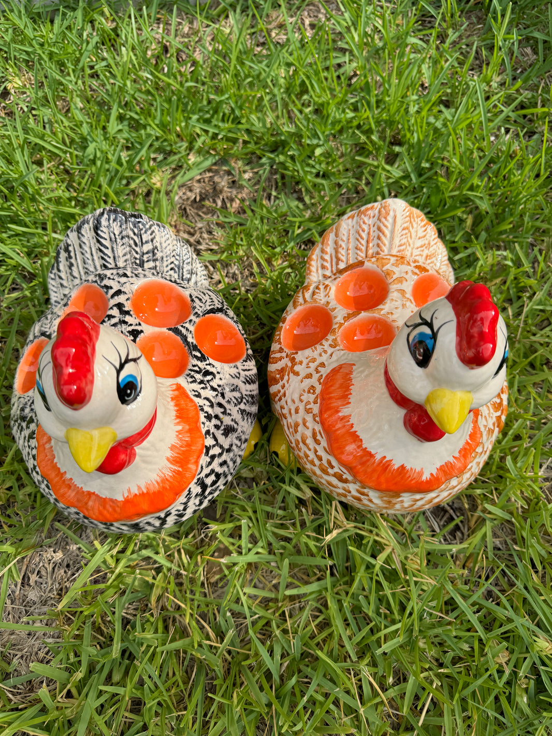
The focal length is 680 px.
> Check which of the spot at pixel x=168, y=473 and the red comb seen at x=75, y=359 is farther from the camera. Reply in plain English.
Of the spot at pixel x=168, y=473 and the red comb seen at x=75, y=359, the more remote from the camera is the spot at pixel x=168, y=473.
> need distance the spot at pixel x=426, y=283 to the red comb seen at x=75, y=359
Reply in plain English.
The distance separating the spot at pixel x=426, y=283 and the red comb seen at x=75, y=359 is roughly 302 mm.
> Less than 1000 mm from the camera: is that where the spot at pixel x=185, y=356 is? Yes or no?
Yes
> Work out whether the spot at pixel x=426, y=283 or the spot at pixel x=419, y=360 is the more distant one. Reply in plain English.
Given the spot at pixel x=426, y=283 and the spot at pixel x=419, y=360, the farther one from the lens is the spot at pixel x=426, y=283.
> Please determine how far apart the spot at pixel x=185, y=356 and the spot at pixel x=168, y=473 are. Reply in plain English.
A string stretched from the spot at pixel x=185, y=356 to the spot at pixel x=168, y=473 would measure 105 mm.
